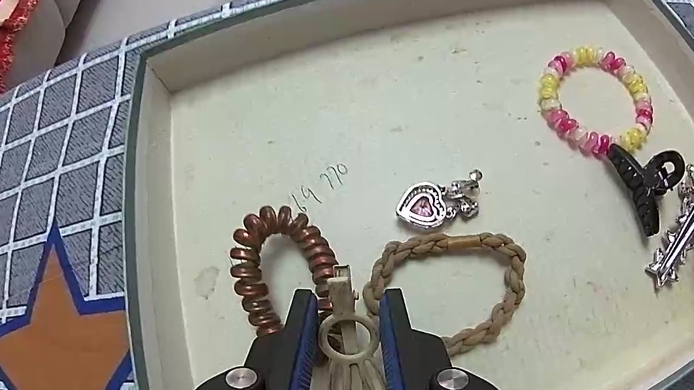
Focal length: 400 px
Which way should I slide the crop box to centre the black clip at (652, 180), right or left? Answer in JSON.
Answer:
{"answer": "right"}
If this photo is mirrored horizontally, which side of the heart charm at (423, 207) will the black clip be on, right or left? Answer in JSON.
Answer:
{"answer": "left"}
